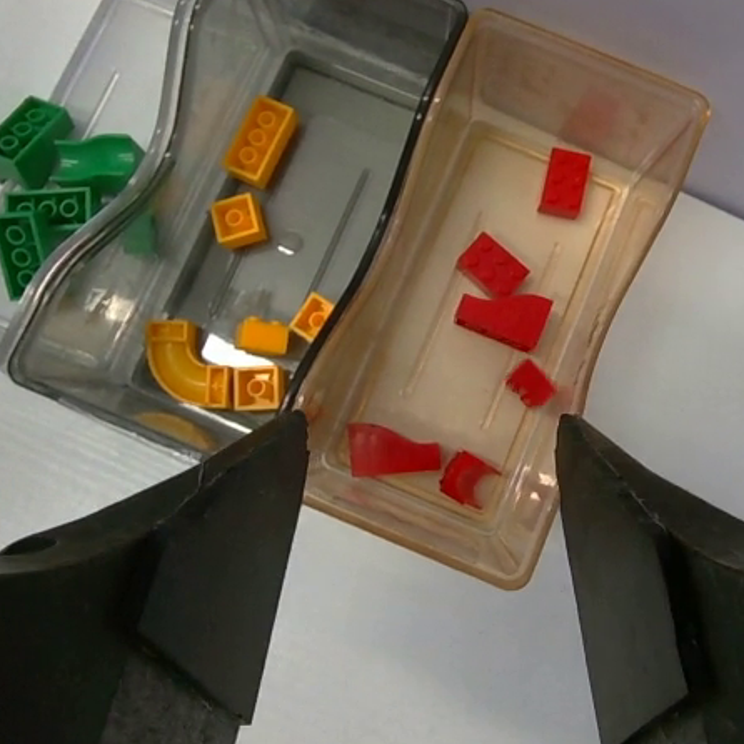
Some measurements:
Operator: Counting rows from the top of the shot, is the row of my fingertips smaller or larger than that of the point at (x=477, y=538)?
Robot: The row number is smaller for the fingertips.
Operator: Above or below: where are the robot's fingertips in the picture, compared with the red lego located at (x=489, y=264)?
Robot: The robot's fingertips appear below the red lego located at (x=489, y=264) in the picture.
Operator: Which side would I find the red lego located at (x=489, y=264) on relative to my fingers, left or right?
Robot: I'd say right.
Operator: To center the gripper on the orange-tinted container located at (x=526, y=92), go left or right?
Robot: That's right.
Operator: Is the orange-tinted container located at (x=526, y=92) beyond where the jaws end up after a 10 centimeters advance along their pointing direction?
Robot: yes
